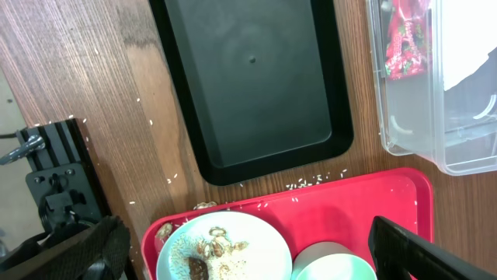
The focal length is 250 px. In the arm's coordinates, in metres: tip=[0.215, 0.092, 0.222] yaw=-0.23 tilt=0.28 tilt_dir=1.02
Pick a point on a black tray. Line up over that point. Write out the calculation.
Black tray: pixel (257, 85)
Going straight down, the gripper lands at: (231, 131)
Gap right in the picture ≈ 0.033 m
Gap up in the picture ≈ 0.058 m
Picture right, in the arm's axes = (cos(yaw), sin(yaw)) = (cos(-0.23), sin(-0.23)) = (0.974, -0.228)
Picture up, in the arm's axes = (-sin(yaw), cos(yaw)) = (0.228, 0.974)
Move = gap right · picture right + gap up · picture up = 0.033 · (0.974, -0.228) + 0.058 · (0.228, 0.974) = (0.045, 0.049) m
Goal = tip + move = (0.215, 0.092) + (0.045, 0.049) = (0.260, 0.141) m
Length of the move = √(0.045² + 0.049²) = 0.067 m
Lined up before the move (within 0.02 m)? 0.067 ≥ 0.02, so no
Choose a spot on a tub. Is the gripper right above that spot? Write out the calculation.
Tub: pixel (435, 85)
Going straight down, the gripper lands at: (231, 131)
Gap right in the picture ≈ 0.185 m
Gap up in the picture ≈ 0.058 m
Picture right, in the arm's axes = (cos(yaw), sin(yaw)) = (cos(-0.23), sin(-0.23)) = (0.974, -0.228)
Picture up, in the arm's axes = (-sin(yaw), cos(yaw)) = (0.228, 0.974)
Move = gap right · picture right + gap up · picture up = 0.185 · (0.974, -0.228) + 0.058 · (0.228, 0.974) = (0.193, 0.014) m
Goal = tip + move = (0.215, 0.092) + (0.193, 0.014) = (0.408, 0.106) m
Length of the move = √(0.193² + 0.014²) = 0.194 m
Lined up (within 0.02 m)? 0.194 ≥ 0.02, so no
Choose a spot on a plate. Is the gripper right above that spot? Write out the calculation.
Plate: pixel (222, 249)
Going straight down, the gripper lands at: (231, 131)
Gap right in the picture ≈ -0.014 m
Gap up in the picture ≈ -0.164 m
Picture right, in the arm's axes = (cos(yaw), sin(yaw)) = (cos(-0.23), sin(-0.23)) = (0.974, -0.228)
Picture up, in the arm's axes = (-sin(yaw), cos(yaw)) = (0.228, 0.974)
Move = gap right · picture right + gap up · picture up = -0.014 · (0.974, -0.228) + (-0.164) · (0.228, 0.974) = (-0.051, -0.157) m
Goal = tip + move = (0.215, 0.092) + (-0.051, -0.157) = (0.164, -0.065) m
Length of the move = √((-0.051)² + (-0.157)²) = 0.165 m
Lined up (within 0.02 m)? 0.165 ≥ 0.02, so no
